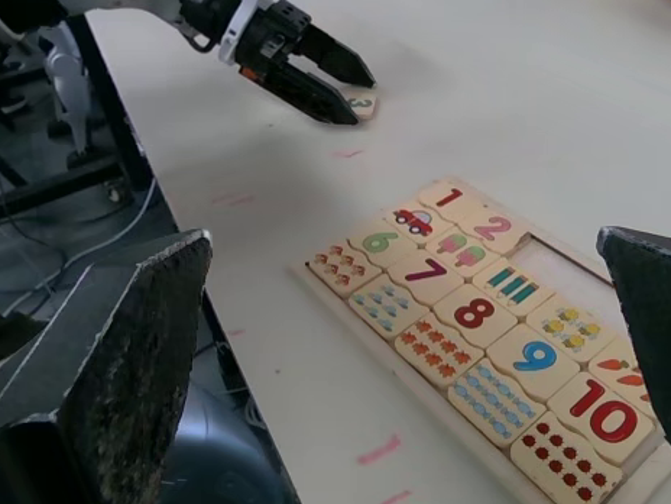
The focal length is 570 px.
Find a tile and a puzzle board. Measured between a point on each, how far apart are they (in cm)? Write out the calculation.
Tile: at (556, 456), depth ≈ 22.6 cm
Puzzle board: at (493, 322), depth ≈ 28.0 cm
Offset in the image plane ≈ 4.5 cm
Depth offset = 28.0 - 22.6 = 5.4 cm
Total distance = √(offset in the image plane² + depth offset²) = √(4.5² + 5.4²) = 7.0 cm
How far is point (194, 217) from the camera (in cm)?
37.2
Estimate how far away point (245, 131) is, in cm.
45.0
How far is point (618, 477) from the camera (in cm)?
21.7
